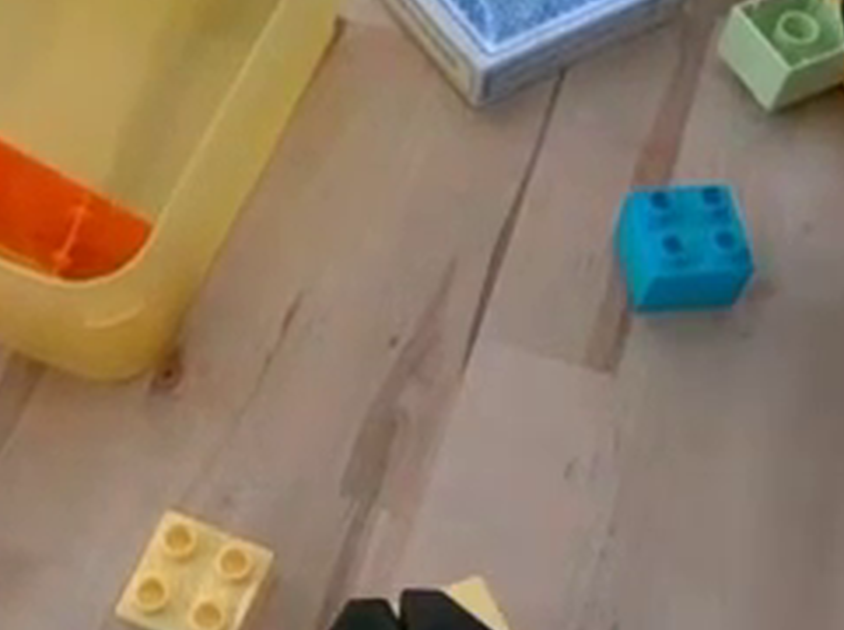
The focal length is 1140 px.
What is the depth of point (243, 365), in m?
0.34
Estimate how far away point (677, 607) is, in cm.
31.1
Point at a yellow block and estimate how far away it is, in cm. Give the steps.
Location: (201, 586)
Edges: (133, 564), (249, 613)
Size in the image = √((249 − 133)² + (613 − 564)²) = 126 px
Physical size ≈ 3.3 cm
Distance from the camera = focal length × physical size / size in the image = 1140 × 3.3 / 126 = 29.9 cm
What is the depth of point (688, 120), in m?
0.38
